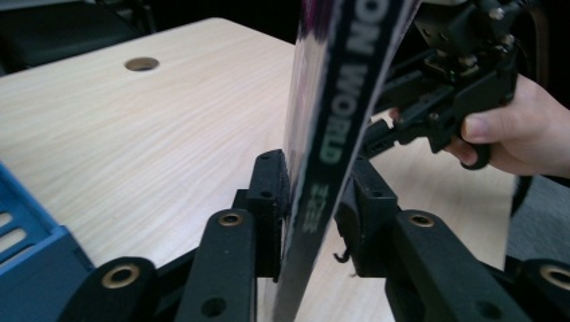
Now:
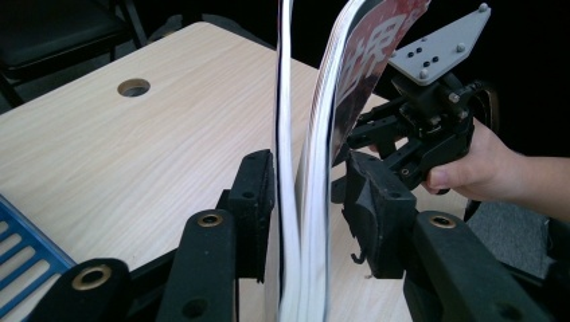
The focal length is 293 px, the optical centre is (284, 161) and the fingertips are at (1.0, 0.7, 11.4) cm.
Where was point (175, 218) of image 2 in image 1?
[168, 182]
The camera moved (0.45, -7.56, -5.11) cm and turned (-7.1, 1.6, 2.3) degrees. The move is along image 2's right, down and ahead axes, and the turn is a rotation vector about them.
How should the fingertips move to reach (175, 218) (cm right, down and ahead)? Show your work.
In image 1: (168, 182)
Lens distortion: small
Corrected for the turn = (168, 182) rotated by (7.1, -1.6, -2.3) degrees = (159, 151)
Parallax in y = 151 - 218 = -67 px
Pixels from centre = 151 - 161 = -10 px
Depth = (focal length * move down - pixels from centre * move ahead) / parallax = (293 * (-7.56) - (-10) * (-5.11)) / (-67) = (-2215.08 - 51.1) / (-67) = -2266.18 / (-67) = 33.8 cm
Right of the camera = (x - centre x) * depth / focal length = (175 - 284) * 33.8 / 293 = -12.6 cm
Down from the camera = (y - centre y) * depth / focal length = (218 - 161) * 33.8 / 293 = 6.6 cm
From the fingertips = (right, down, depth) - fingertips = (-12.6, 6.6, 33.8) - (1.0, 0.7, 11.4) = (-13.6, 5.9, 22.4) cm
Between the fingers? no
